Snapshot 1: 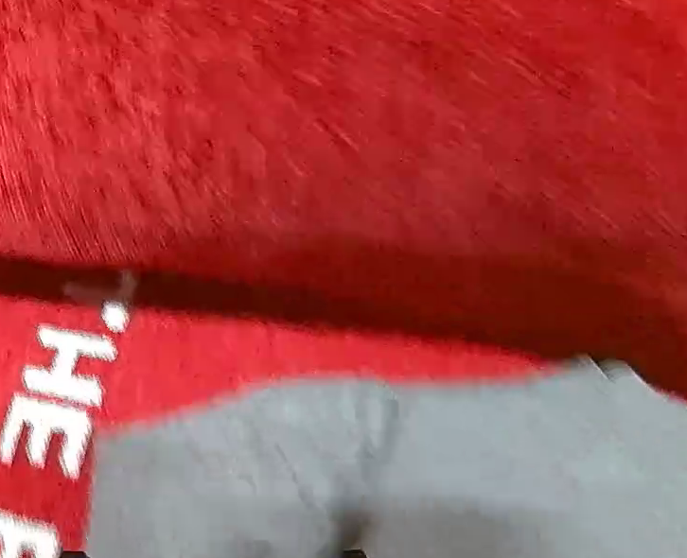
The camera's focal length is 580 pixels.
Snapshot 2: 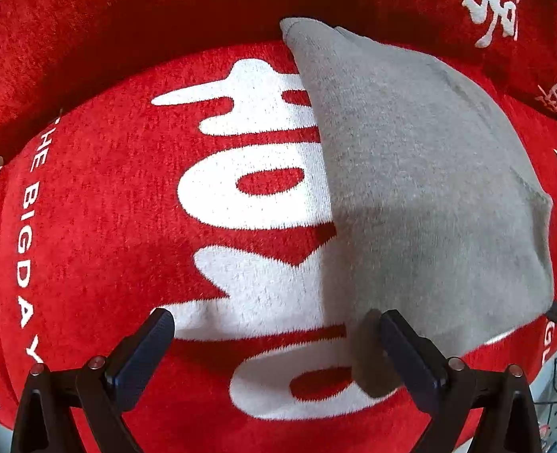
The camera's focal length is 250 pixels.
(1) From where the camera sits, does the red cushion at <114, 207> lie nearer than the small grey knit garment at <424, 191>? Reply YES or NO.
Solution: NO.
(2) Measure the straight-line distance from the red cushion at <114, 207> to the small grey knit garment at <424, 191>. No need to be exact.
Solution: 23 centimeters.
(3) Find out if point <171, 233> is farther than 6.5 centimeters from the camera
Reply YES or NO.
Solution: YES.
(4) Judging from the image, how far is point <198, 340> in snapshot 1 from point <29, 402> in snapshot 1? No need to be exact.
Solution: 7 centimeters.
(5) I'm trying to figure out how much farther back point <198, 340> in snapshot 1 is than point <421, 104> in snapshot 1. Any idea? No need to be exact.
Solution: 7 centimeters.
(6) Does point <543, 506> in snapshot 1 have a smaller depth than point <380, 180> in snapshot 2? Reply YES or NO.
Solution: NO.
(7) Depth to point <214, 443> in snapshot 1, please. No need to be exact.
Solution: 19 centimeters.
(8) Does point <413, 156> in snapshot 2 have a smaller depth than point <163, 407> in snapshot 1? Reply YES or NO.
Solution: YES.
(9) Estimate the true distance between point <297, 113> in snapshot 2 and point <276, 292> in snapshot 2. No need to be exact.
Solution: 14 centimeters.
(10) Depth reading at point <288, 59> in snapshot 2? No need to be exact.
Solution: 21 centimeters.
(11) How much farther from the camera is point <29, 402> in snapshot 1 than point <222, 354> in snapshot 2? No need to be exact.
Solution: 6 centimeters.
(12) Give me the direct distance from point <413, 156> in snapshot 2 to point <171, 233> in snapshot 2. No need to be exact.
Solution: 17 centimeters.
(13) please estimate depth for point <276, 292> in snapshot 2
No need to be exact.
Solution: 15 centimeters.
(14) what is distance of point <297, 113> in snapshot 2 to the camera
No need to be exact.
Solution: 18 centimeters.
